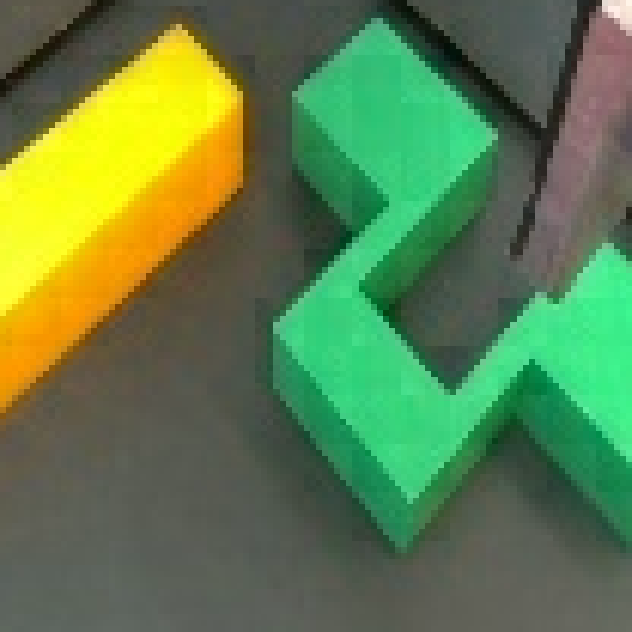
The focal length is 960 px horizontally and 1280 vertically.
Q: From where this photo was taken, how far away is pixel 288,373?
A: 31.0 centimeters or so.
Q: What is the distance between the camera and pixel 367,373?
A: It's about 29.8 centimeters away.
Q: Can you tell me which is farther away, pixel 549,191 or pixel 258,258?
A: Pixel 258,258 is the more distant one.
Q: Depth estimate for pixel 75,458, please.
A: Depth: 31.6 centimeters.
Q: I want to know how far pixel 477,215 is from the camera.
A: I'd say 36.2 centimeters.
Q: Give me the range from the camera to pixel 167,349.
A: Around 33.3 centimeters.
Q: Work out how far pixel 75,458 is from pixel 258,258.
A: Around 8.5 centimeters.
